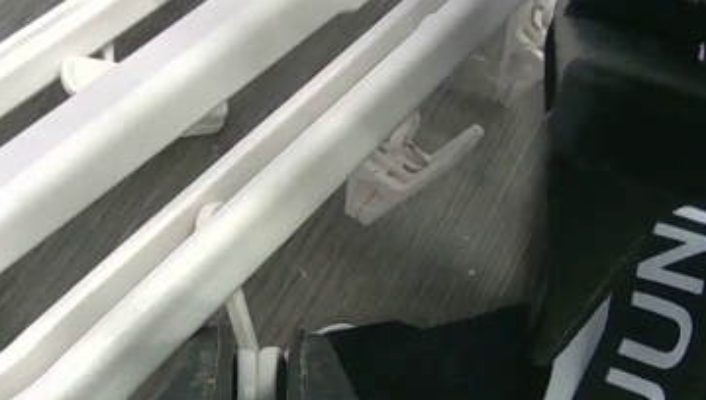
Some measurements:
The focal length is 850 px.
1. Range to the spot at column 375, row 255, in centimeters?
25.3
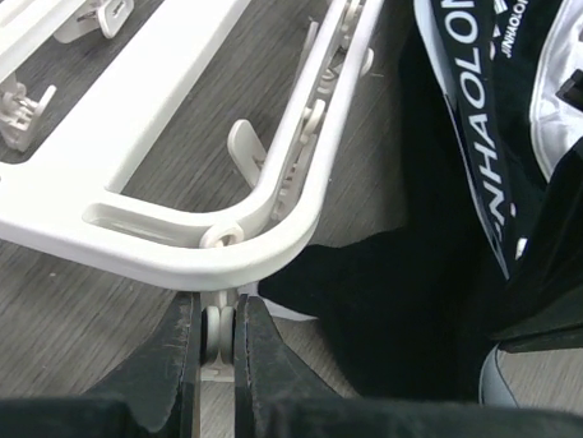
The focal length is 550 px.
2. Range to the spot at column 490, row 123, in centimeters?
28.1
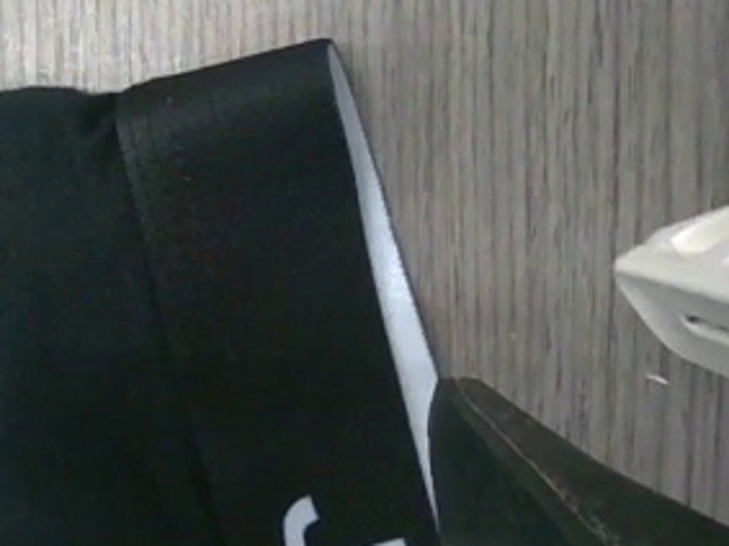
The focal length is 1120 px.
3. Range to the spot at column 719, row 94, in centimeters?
15.9
